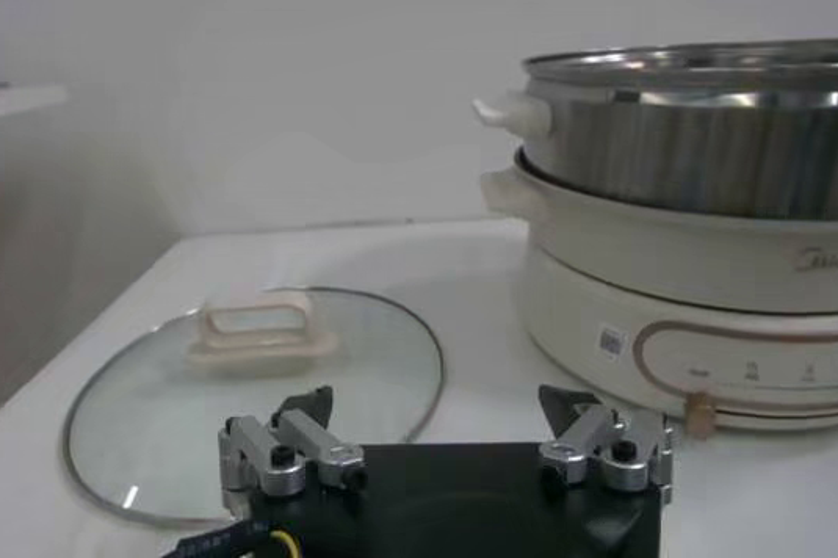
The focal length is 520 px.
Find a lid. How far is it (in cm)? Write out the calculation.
Pixel: (215, 369)
Opposite edges: (71, 474), (422, 322)
Apparent size = sqrt((422 - 71)^2 + (474 - 322)^2) = 382 px
Actual size: about 28.3 cm
Depth = focal length * actual size / apparent size = 520 * 28.3 / 382 = 38.5 cm
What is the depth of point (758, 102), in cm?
24.3
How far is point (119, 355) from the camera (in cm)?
44.8
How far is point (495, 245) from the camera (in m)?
0.631
